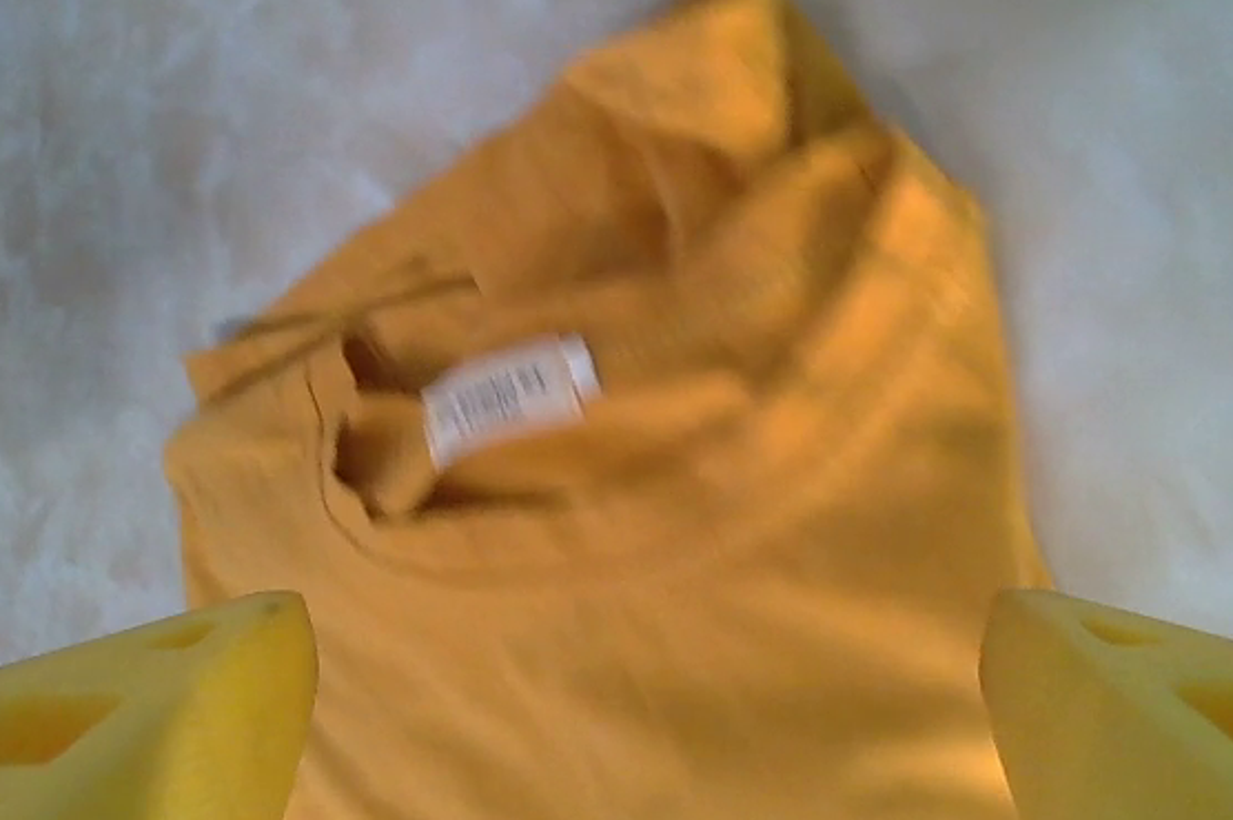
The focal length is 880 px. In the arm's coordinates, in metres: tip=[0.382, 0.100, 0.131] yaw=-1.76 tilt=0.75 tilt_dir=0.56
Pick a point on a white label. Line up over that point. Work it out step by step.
White label: at (533, 386)
Where the gripper would land: (907, 507)
Offset right in the picture ~ -0.072 m
Offset up in the picture ~ 0.025 m
Picture right, in the arm's axes = (cos(yaw), sin(yaw)) = (cos(-1.76), sin(-1.76)) = (-0.188, -0.982)
Picture up, in the arm's axes = (-sin(yaw), cos(yaw)) = (0.982, -0.188)
Move = offset right * picture right + offset up * picture up = -0.072 * (-0.188, -0.982) + 0.025 * (0.982, -0.188) = (0.038, 0.066) m
Goal = tip + move = (0.382, 0.100) + (0.038, 0.066) = (0.420, 0.166) m
Length of the move = sqrt(0.038**2 + 0.066**2) = 0.076 m
Lined up before moving (within 0.02 m)? 0.076 >= 0.02, so no
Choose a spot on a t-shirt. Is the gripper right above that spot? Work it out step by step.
T-shirt: at (659, 568)
Where the gripper would land: (907, 507)
Offset right in the picture ~ -0.053 m
Offset up in the picture ~ -0.016 m
Picture right, in the arm's axes = (cos(yaw), sin(yaw)) = (cos(-1.76), sin(-1.76)) = (-0.188, -0.982)
Picture up, in the arm's axes = (-sin(yaw), cos(yaw)) = (0.982, -0.188)
Move = offset right * picture right + offset up * picture up = -0.053 * (-0.188, -0.982) + (-0.016) * (0.982, -0.188) = (-0.006, 0.055) m
Goal = tip + move = (0.382, 0.100) + (-0.006, 0.055) = (0.376, 0.155) m
Length of the move = sqrt((-0.006)**2 + 0.055**2) = 0.055 m
Lined up (within 0.02 m)? 0.055 >= 0.02, so no
